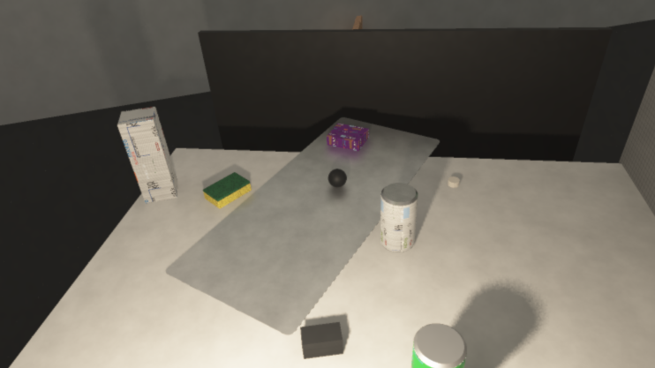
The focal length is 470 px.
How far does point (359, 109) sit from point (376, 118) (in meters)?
0.060

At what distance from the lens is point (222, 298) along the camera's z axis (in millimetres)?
819

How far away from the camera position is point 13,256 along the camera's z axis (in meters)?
2.157

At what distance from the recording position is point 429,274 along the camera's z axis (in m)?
0.841

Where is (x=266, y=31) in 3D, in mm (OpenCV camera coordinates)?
(-178, -443, 1347)

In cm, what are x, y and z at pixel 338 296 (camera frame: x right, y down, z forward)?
(1.9, 19.5, 81.3)

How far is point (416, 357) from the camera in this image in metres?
0.587

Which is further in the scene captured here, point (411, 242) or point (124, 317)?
point (411, 242)

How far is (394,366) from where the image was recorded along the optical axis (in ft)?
2.295

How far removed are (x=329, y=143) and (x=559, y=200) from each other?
1.796 feet

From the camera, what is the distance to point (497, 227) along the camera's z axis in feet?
3.058

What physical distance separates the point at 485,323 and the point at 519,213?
0.302m

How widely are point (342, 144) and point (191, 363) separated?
2.140 feet

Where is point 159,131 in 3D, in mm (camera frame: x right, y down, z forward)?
(-359, -113, 992)

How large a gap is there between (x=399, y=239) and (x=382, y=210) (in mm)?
65

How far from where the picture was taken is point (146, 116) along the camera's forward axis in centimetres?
96.1

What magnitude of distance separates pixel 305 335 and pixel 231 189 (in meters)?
0.434

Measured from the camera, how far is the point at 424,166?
1.116 m

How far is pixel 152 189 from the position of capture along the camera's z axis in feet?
3.406
